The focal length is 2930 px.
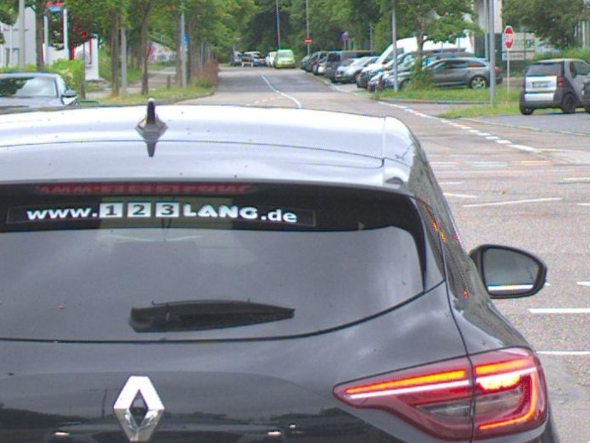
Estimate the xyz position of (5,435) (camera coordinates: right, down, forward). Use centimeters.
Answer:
(-53, 39, 539)

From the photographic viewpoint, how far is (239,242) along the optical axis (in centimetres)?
574

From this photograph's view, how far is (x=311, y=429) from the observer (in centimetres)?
543

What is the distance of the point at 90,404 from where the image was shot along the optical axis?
5416 millimetres

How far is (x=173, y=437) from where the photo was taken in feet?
17.6

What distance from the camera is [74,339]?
5.42 meters

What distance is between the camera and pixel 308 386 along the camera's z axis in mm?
5380

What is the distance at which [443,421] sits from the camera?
217 inches

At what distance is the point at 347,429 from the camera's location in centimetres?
526

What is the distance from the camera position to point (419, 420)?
5466mm
